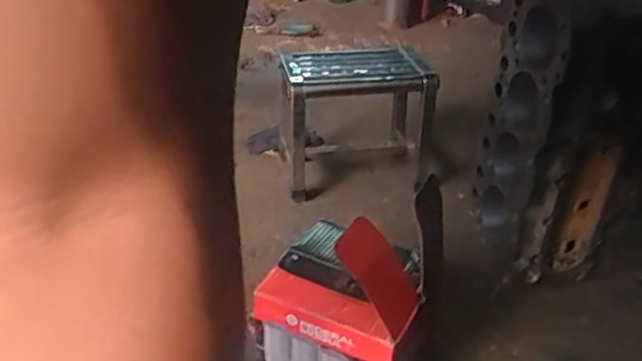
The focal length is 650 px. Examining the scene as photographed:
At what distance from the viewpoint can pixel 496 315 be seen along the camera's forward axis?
1078 mm

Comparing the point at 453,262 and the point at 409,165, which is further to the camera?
the point at 409,165

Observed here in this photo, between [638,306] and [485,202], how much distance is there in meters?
0.309

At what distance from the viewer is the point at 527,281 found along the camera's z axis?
1.096 metres

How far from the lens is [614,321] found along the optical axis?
1.090 m

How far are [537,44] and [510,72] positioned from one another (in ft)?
0.236

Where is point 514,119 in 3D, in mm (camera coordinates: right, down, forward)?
(312, -98, 1042)

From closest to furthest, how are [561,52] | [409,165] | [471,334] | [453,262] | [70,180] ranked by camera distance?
[70,180] → [561,52] → [471,334] → [453,262] → [409,165]

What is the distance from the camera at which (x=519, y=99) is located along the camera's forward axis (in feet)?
3.376

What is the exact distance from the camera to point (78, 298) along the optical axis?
19.0 cm

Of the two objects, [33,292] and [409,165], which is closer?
[33,292]

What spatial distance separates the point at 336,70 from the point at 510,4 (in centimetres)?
39.3

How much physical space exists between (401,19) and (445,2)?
297 mm

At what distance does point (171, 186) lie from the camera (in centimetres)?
19.0

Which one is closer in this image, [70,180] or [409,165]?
[70,180]

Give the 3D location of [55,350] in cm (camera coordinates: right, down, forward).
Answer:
(-7.5, 4.8, 18.9)

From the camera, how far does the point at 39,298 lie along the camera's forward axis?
7.57 inches

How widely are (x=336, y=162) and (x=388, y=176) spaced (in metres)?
0.168

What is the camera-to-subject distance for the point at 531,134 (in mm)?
1004

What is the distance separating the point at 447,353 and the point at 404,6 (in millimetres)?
1536

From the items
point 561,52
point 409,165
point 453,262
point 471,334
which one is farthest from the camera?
point 409,165

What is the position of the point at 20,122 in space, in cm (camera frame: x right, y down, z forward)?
(-7.9, -1.5, 17.3)

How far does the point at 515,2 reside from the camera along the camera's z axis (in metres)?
1.065
